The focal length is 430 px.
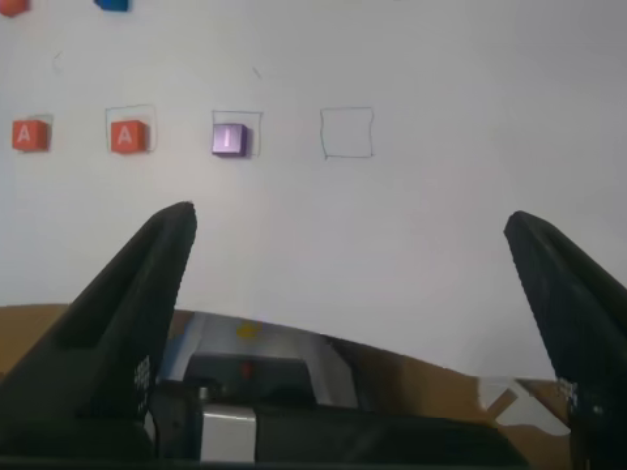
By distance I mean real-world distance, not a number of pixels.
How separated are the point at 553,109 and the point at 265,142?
0.26 metres

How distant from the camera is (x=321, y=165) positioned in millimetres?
407

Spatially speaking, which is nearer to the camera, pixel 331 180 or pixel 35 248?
pixel 331 180

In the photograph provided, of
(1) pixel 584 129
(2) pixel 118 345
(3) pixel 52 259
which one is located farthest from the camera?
(3) pixel 52 259

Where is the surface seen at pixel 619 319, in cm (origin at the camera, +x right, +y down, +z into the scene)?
(6.5, 1.8, 8.9)

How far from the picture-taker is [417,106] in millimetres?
394

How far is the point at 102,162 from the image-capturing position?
451 mm

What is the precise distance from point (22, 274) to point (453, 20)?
1.683 feet

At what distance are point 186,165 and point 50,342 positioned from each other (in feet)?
1.23

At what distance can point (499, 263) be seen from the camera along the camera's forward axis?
1.225 feet

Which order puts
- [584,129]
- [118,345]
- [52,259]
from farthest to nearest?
1. [52,259]
2. [584,129]
3. [118,345]

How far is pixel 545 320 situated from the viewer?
4.26 inches

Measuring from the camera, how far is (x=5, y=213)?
0.47 m

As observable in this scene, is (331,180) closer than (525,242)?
No

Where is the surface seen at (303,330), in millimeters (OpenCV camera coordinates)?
(-9, 91, 403)

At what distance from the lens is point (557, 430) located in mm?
362

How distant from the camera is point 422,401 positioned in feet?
1.26

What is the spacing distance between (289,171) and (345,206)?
0.213 feet

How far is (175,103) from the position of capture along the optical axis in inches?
17.28

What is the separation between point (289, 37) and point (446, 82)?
15.9 centimetres

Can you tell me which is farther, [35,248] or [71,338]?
[35,248]

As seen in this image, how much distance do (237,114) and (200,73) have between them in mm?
60

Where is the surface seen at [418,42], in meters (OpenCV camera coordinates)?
(0.099, -0.180, 0.397)
